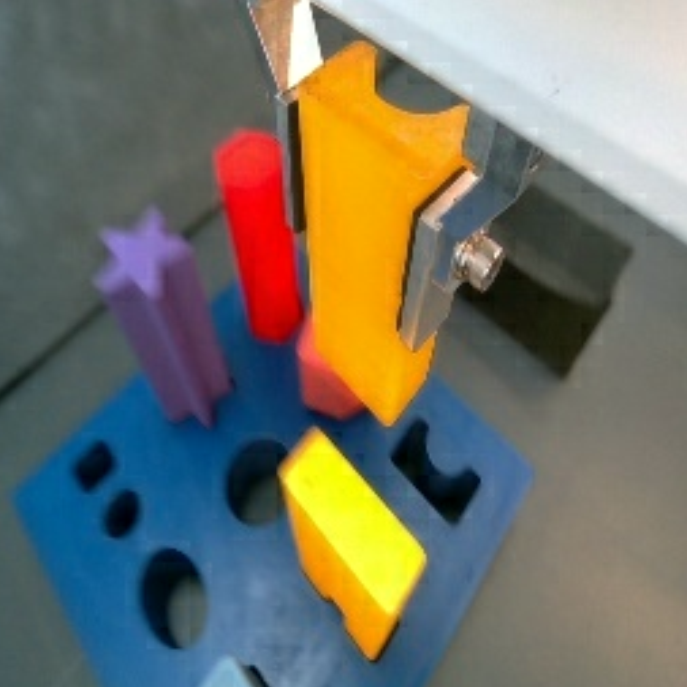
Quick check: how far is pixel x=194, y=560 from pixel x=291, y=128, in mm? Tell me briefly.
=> It comes to 188 mm.
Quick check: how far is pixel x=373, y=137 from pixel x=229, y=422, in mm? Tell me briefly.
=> It comes to 192 mm.
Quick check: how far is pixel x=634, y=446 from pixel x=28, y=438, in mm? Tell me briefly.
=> It comes to 466 mm.
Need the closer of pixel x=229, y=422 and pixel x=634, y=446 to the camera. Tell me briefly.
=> Pixel x=229, y=422 is in front.
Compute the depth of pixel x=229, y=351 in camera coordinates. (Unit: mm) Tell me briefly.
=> About 299 mm from the camera.
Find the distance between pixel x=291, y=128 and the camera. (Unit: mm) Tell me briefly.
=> Estimated at 138 mm.
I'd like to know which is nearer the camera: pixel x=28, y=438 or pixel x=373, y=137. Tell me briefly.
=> Pixel x=373, y=137.
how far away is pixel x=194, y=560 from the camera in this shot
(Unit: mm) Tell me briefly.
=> That's 237 mm.
